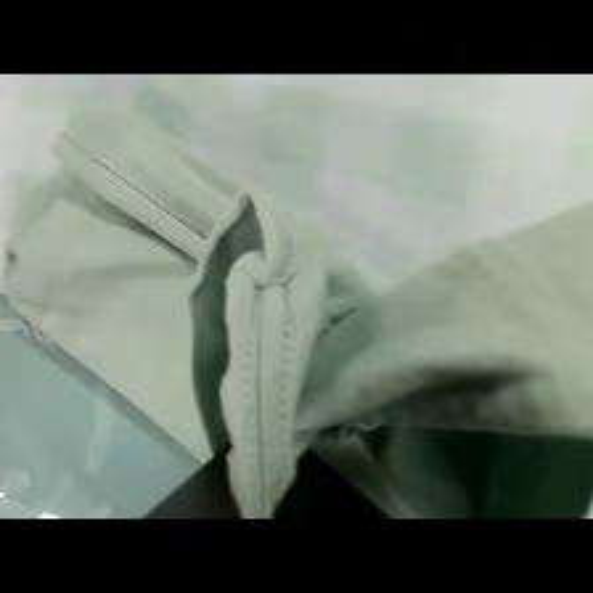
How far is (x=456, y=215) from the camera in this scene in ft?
1.03

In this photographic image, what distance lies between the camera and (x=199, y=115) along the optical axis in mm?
354

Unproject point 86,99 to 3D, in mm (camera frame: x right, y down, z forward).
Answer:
(-106, -142, 375)

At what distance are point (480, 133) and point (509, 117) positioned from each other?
15 mm

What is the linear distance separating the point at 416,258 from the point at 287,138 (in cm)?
9.8

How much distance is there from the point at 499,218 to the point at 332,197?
8.7 cm

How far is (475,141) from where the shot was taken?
30.8 centimetres

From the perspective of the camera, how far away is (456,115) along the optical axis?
1.015ft

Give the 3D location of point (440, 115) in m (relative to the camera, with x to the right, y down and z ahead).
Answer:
(0.094, -0.110, 0.312)

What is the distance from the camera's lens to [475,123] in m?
0.31

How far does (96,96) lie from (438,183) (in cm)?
21.3

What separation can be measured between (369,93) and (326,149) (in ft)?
0.12

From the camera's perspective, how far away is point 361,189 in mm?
328

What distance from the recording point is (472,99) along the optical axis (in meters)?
0.31

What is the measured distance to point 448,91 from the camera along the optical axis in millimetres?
309

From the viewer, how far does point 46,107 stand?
381mm

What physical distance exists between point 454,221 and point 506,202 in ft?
0.09

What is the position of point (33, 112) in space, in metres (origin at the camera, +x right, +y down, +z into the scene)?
(-0.141, -0.137, 0.383)
